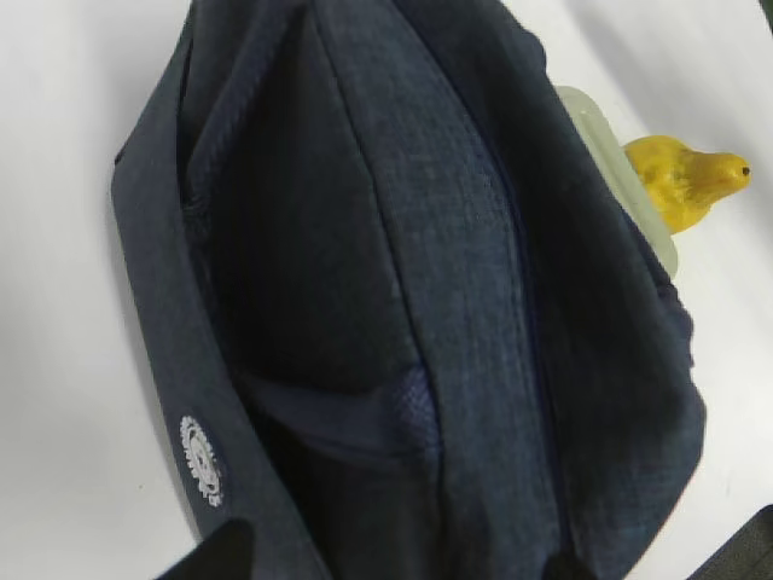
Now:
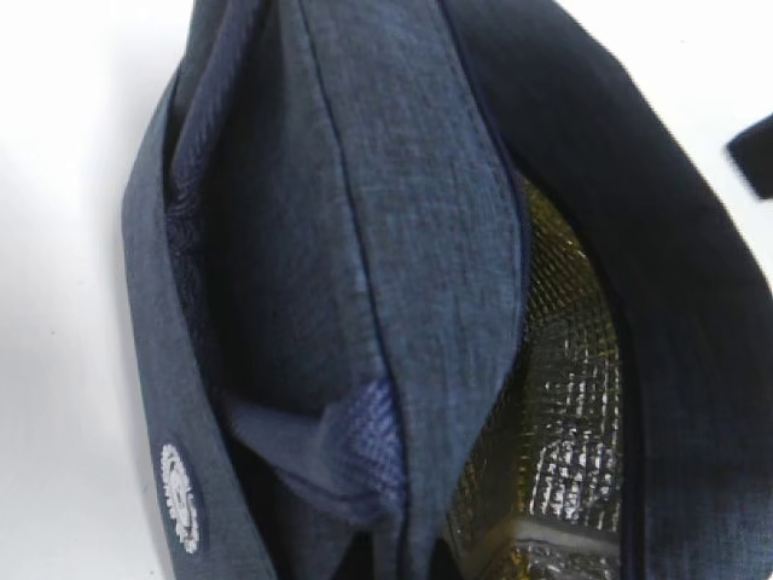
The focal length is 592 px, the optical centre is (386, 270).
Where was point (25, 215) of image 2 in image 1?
[25, 136]
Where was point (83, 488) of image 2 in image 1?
[78, 391]
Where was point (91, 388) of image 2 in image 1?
[86, 301]
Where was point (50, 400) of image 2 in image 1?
[47, 310]
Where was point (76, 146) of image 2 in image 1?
[75, 75]
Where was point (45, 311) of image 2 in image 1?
[43, 227]
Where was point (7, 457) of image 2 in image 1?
[5, 359]
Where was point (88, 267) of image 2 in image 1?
[85, 190]
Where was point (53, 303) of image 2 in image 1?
[51, 221]
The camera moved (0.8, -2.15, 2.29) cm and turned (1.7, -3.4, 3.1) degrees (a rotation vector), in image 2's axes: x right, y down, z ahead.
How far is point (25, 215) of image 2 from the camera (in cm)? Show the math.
Match in image 1: (25, 136)
Lens distortion: small
Without the rotation = (25, 136) rotated by (-1.7, 3.4, -3.1) degrees = (68, 176)
Disparity in x = 68 - 25 = 43 px
Pixels from centre = 68 - 386 = -318 px
Depth = (focal length * move right - pixels from centre * move ahead) / disparity = (592 * 0.8 - (-318) * 2.29) / 43 = (473.6 - (-728.22)) / 43 = 1201.82 / 43 = 27.9 cm
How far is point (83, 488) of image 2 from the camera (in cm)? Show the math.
Match in image 1: (78, 391)
Lens distortion: small
Without the rotation = (78, 391) rotated by (-1.7, 3.4, -3.1) degrees = (127, 421)
Disparity in y = 421 - 488 = -67 px
Pixels from centre = 421 - 270 = 151 px
Depth = (focal length * move down - pixels from centre * move ahead) / disparity = (592 * (-2.15) - 151 * 2.29) / (-67) = (-1272.8 - 345.79) / (-67) = -1618.59 / (-67) = 24.2 cm
